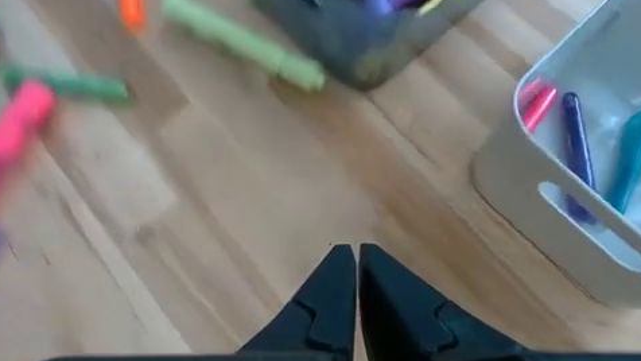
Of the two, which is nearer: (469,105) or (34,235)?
(34,235)

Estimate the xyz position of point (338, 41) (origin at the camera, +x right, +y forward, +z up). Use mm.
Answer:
(11, 254, 81)

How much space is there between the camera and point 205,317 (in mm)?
235

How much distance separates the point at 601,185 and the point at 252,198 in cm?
21.5

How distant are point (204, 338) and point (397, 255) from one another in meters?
0.117

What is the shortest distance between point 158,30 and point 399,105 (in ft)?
0.570

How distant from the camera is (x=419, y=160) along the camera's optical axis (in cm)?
27.4

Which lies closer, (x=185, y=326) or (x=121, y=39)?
(x=185, y=326)

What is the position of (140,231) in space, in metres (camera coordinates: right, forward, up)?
(-0.104, 0.251, -0.029)

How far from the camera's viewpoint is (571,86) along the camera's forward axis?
29.3 cm

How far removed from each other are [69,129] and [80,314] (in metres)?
0.115

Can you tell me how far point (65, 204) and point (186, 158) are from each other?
75mm

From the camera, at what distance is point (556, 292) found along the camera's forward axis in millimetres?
247

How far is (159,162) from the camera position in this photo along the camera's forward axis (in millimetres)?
267

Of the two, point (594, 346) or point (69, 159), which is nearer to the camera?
point (594, 346)

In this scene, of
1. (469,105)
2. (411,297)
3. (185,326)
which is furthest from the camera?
(469,105)

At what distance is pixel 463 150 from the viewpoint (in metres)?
0.278

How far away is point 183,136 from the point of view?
274 millimetres

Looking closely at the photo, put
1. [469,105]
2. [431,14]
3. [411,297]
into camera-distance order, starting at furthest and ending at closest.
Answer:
1. [469,105]
2. [431,14]
3. [411,297]

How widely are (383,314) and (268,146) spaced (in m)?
0.207

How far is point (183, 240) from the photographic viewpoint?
0.820ft

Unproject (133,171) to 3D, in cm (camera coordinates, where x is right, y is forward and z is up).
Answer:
(-11.3, 26.4, 0.5)

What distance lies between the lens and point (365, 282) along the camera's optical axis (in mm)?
86
